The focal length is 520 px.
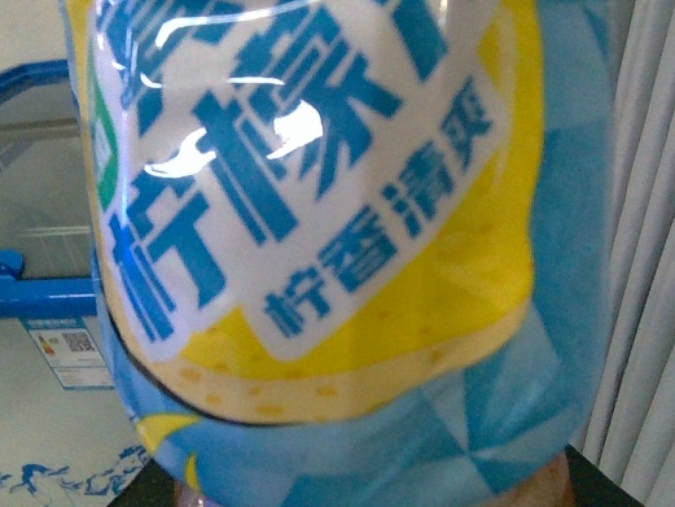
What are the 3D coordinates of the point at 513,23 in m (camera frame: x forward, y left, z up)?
(0.070, -0.023, 0.031)

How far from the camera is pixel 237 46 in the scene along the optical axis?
6.3 centimetres

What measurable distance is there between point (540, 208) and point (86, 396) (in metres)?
0.598

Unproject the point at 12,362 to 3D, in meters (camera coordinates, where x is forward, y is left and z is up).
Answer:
(0.531, 0.350, -0.117)

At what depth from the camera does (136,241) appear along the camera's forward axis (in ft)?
0.222

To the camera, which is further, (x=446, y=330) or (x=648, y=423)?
(x=648, y=423)

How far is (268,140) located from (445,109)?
2.3 centimetres

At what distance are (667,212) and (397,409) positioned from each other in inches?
18.98

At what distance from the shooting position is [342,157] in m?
0.064

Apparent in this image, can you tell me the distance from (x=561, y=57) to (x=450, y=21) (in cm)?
2.1

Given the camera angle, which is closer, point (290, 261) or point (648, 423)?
point (290, 261)

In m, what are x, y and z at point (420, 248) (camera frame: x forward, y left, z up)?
(0.068, -0.011, 0.001)

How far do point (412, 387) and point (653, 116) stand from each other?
0.482m

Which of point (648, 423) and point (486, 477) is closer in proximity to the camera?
point (486, 477)

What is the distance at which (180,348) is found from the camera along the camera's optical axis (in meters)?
0.067

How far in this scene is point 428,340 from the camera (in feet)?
0.230

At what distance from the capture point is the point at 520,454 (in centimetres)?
7.6

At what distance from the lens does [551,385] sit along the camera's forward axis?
0.079 m

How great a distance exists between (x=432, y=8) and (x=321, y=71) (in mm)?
16

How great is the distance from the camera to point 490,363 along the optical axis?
0.074 metres

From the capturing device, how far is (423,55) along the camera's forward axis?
6.4 centimetres
